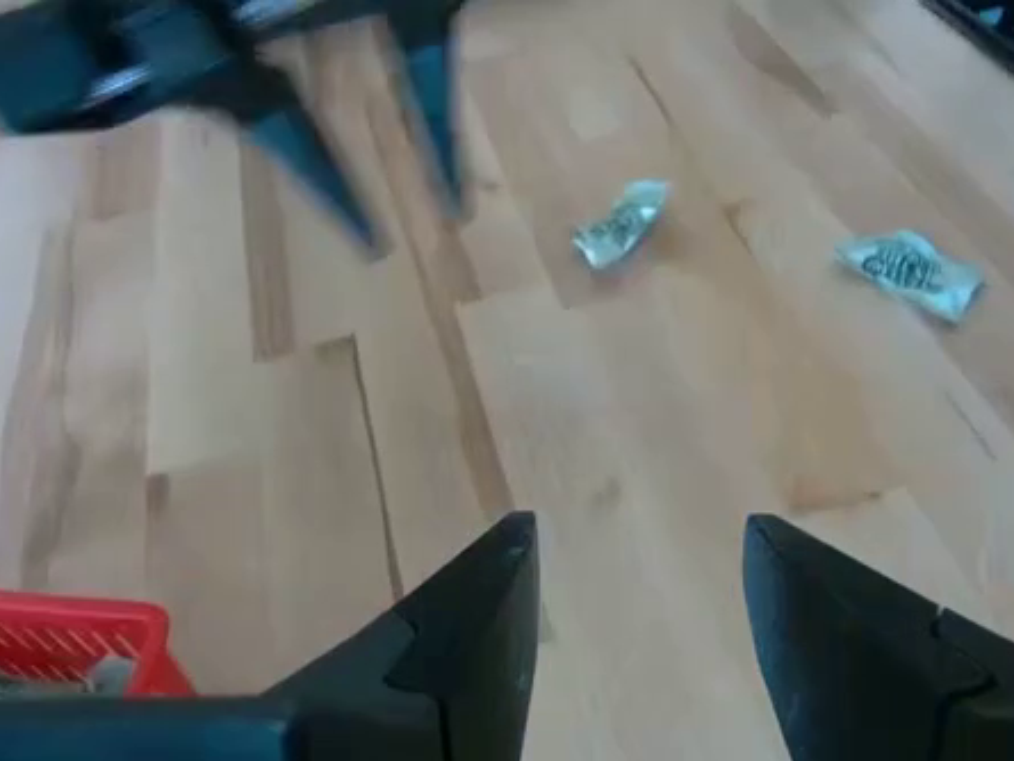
The crinkled packet seen at [905, 265]: how long?
(A) 9.1 centimeters
(B) 5.2 centimeters
(B) 5.2 centimeters
The red basket vs the crinkled packet seen at [905, 265], which is nearer the lens?
(A) the red basket
(B) the crinkled packet
(A) the red basket
